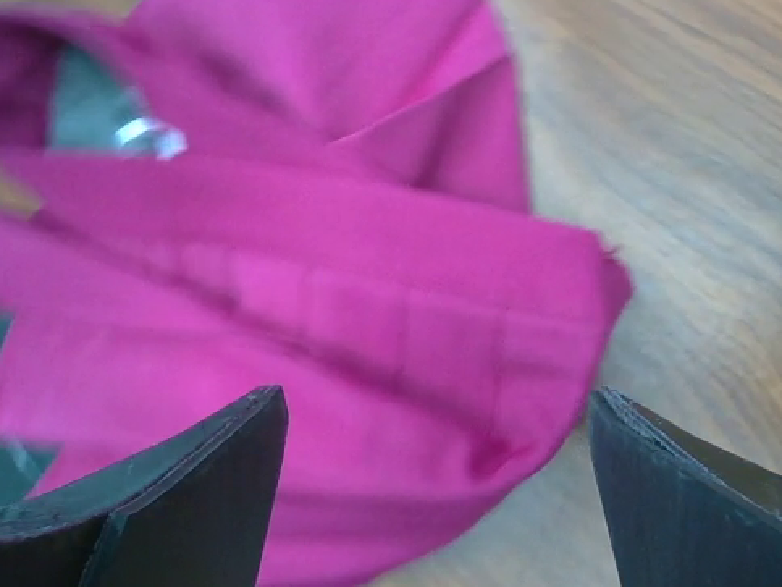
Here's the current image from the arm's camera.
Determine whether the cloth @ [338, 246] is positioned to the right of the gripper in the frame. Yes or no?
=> no
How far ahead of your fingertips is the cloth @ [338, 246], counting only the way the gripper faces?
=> 12.0 centimeters
